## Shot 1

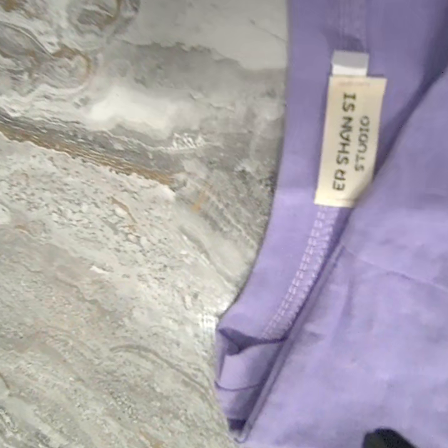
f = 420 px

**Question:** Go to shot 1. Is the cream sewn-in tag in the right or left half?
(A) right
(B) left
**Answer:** A

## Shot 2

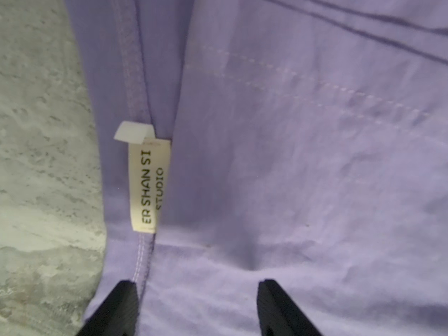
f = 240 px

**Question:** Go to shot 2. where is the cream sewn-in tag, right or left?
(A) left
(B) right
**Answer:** A

